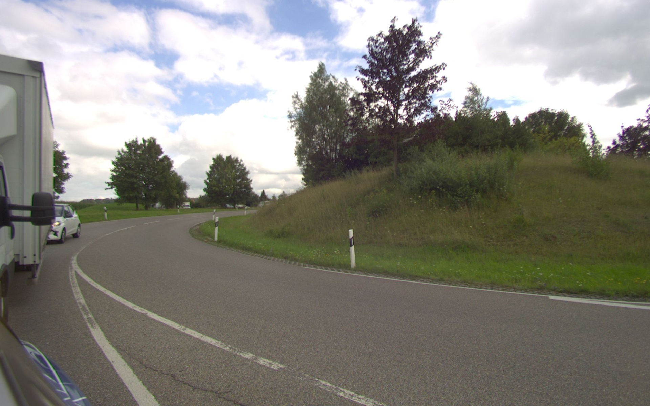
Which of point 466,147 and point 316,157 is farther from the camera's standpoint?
point 316,157

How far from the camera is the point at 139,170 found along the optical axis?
49524 millimetres

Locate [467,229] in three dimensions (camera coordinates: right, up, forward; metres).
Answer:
(5.32, -0.98, 12.16)

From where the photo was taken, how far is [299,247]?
14.5m

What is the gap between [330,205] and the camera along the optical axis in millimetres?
18162

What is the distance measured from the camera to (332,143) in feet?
85.5

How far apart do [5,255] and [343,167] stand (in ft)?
79.2

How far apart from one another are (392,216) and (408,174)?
432cm

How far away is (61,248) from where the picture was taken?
38.7ft

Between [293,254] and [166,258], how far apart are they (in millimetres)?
4003

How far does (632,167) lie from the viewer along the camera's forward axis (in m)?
15.5

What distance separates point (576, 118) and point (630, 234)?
36788 millimetres

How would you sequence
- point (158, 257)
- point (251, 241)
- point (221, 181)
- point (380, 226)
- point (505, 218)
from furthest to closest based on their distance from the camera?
point (221, 181) > point (251, 241) > point (380, 226) > point (505, 218) > point (158, 257)

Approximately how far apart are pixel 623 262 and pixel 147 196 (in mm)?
51148

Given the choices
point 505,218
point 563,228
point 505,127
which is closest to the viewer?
point 563,228

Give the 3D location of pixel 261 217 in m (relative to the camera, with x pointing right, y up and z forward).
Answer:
(-4.14, -1.08, 24.07)

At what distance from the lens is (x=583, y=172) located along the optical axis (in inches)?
591

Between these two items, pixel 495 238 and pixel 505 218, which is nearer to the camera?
pixel 495 238

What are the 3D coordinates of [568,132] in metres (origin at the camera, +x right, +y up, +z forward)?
(28.42, 7.76, 38.53)

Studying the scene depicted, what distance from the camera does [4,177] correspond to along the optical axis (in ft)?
14.6

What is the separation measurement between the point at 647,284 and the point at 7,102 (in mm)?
11909

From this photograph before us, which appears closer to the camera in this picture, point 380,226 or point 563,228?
point 563,228

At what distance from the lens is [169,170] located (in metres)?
51.9
